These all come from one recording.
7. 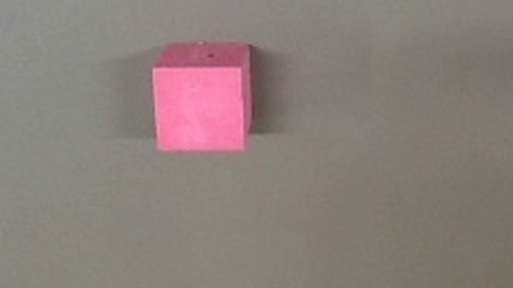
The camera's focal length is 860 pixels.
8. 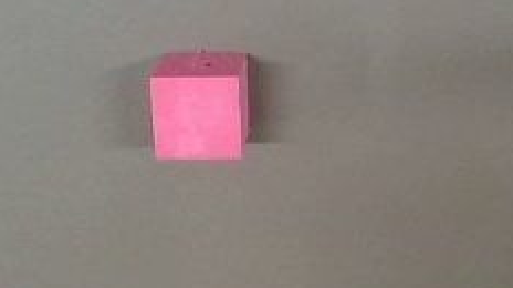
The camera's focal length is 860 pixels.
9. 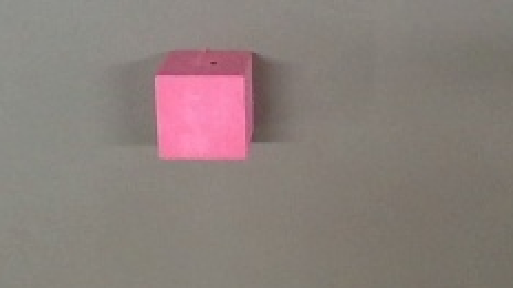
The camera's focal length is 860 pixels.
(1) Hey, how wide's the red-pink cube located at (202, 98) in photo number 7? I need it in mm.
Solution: 66 millimeters.
